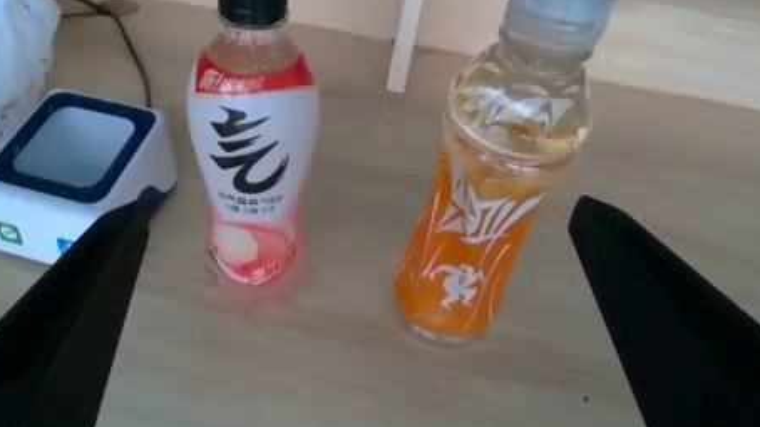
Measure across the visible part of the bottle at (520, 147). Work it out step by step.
Real size ~ 5.9 cm
Opposite edges: (446, 110), (564, 170)
Apparent size = sqrt((564 - 446)**2 + (170 - 110)**2) = 132 px
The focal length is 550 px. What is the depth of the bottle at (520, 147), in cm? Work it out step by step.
Depth = focal length * real size / apparent size = 550 * 5.9 / 132 = 24.6 cm
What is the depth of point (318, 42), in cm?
61.2
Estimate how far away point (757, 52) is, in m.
0.535
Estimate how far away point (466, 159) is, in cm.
25.5
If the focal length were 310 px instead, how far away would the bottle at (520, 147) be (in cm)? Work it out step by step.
Depth = focal length * real size / apparent size = 310 * 5.9 / 132 = 13.9 cm
